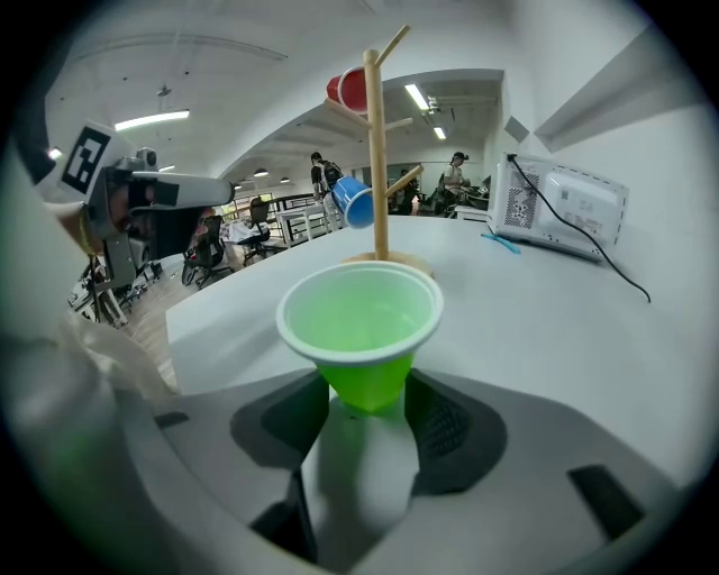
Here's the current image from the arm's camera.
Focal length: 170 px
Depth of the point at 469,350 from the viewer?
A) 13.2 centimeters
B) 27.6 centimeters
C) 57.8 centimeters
A) 13.2 centimeters
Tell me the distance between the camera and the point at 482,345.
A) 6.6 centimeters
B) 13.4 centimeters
B) 13.4 centimeters
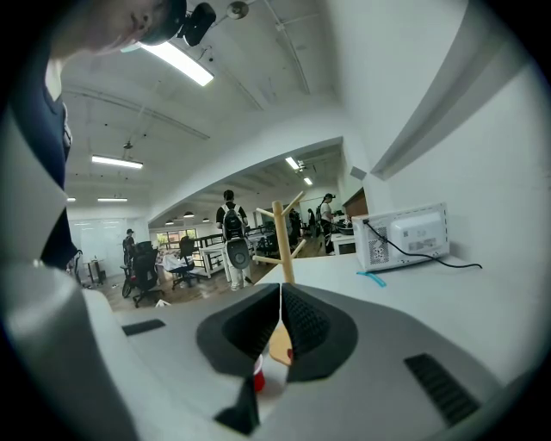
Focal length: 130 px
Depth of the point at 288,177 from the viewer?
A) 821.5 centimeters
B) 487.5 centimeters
B) 487.5 centimeters
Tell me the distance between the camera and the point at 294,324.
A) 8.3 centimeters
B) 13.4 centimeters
A) 8.3 centimeters
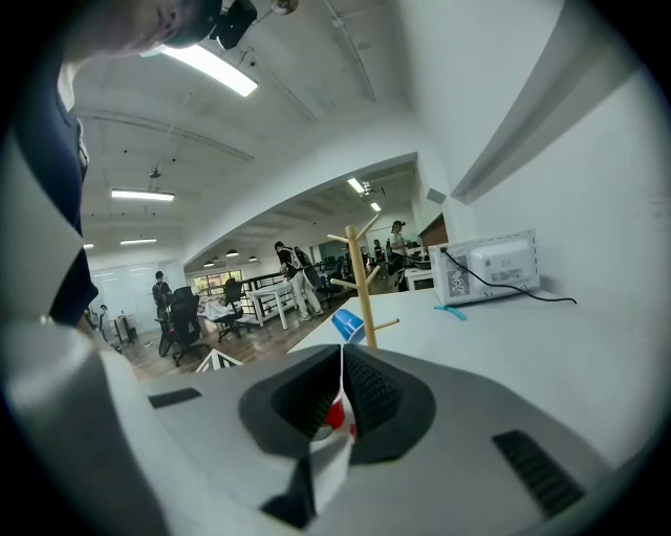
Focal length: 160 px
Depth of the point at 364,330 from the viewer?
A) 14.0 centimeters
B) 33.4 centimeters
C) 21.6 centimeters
B) 33.4 centimeters
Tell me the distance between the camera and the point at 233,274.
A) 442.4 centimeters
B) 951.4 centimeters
A) 442.4 centimeters
